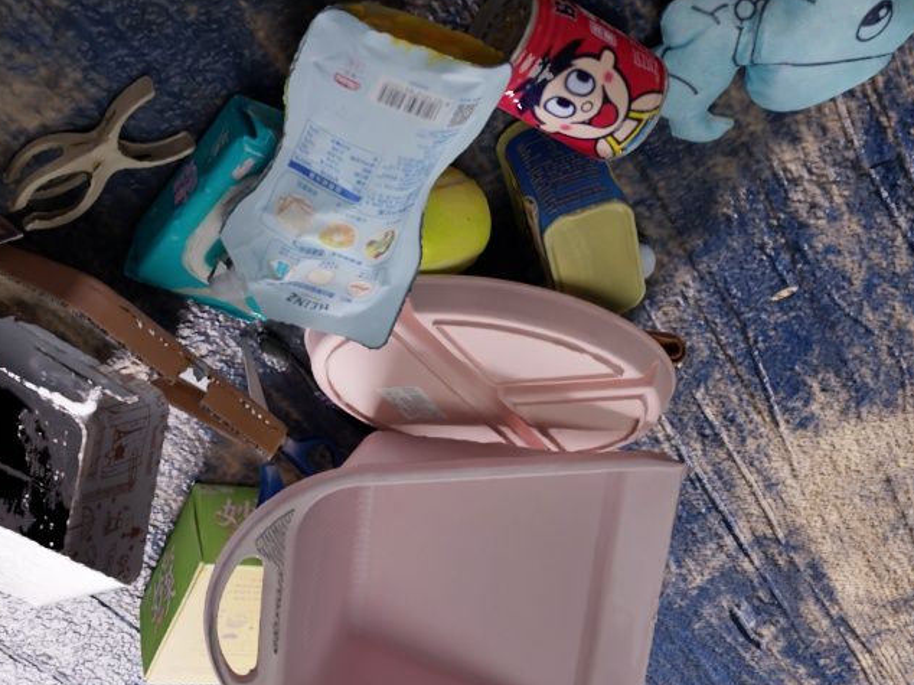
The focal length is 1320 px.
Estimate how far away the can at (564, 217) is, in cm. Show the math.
Opposite edges: (537, 130), (621, 314)
Physical size ≈ 11.7 cm
Apparent size = √((621 − 537)² + (314 − 130)²) = 202 px
Depth = focal length × physical size ÷ apparent size = 1320 × 11.7 ÷ 202 = 76.5 cm
